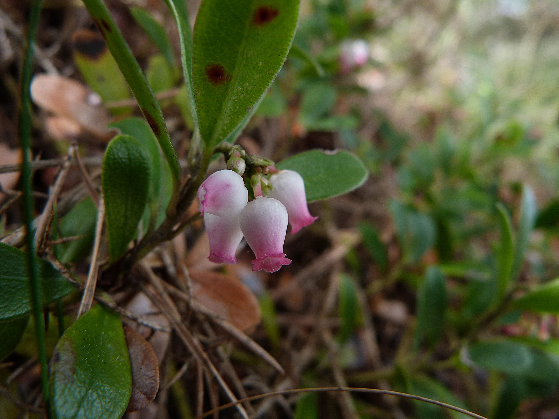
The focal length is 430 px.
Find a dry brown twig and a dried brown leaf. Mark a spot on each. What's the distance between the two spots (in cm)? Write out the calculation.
Dry brown twig: at (101, 298), depth ≈ 3.6 cm
Dried brown leaf: at (142, 371), depth ≈ 3.4 cm
Offset in the image plane ≈ 0.7 cm
Depth offset = 3.6 - 3.4 = 0.2 cm
Straight-line distance = √(offset in the image plane² + depth offset²) = √(0.7² + 0.2²) = 0.7 cm
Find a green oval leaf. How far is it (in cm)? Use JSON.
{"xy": [124, 190], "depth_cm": 3.6}
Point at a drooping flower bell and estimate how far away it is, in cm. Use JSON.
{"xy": [265, 232], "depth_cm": 3.1}
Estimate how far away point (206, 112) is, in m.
0.03
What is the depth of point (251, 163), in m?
0.03
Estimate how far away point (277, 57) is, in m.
0.03
